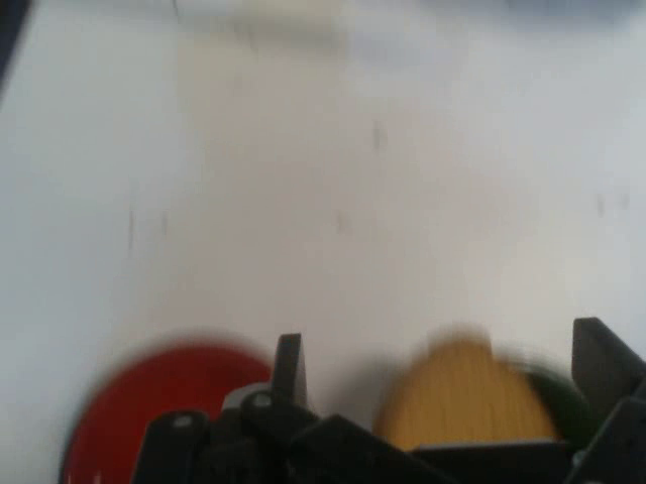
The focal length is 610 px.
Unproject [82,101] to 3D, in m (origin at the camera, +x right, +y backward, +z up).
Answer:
(-0.164, -0.419, 0.096)

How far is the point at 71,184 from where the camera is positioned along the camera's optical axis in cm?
40.1

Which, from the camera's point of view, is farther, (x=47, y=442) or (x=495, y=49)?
(x=495, y=49)

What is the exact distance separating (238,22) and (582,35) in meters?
0.274

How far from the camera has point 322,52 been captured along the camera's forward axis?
0.462 meters

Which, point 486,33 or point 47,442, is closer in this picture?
point 47,442

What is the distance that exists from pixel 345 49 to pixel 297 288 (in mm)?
193

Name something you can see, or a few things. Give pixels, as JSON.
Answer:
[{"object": "bread slice", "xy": [467, 395]}]

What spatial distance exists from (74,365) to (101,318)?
31 millimetres

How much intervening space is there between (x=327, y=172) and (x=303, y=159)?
0.019 meters

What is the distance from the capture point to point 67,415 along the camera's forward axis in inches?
14.15

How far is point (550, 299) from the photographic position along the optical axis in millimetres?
430

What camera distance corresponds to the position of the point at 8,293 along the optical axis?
37.4 centimetres

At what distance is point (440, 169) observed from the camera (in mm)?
447

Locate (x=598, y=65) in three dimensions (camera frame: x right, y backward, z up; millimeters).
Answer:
(219, -492, 141)

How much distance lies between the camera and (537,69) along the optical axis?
1.588 ft

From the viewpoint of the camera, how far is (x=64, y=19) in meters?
0.436
